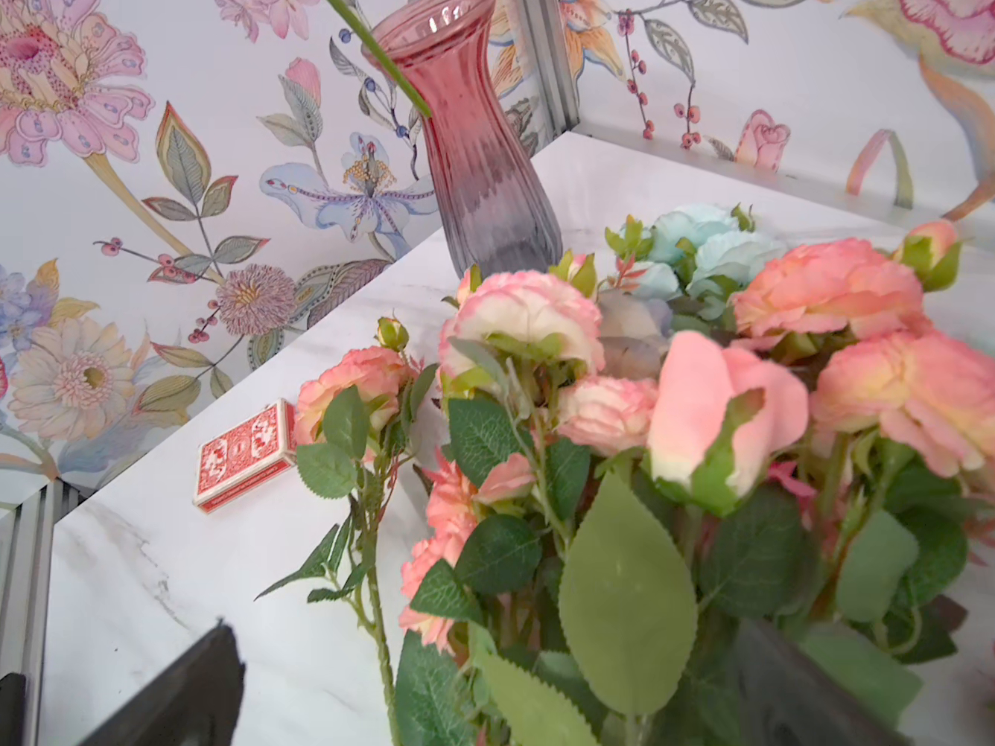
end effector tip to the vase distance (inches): 13.7
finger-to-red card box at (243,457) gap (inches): 15.8
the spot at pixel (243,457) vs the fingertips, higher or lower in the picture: higher
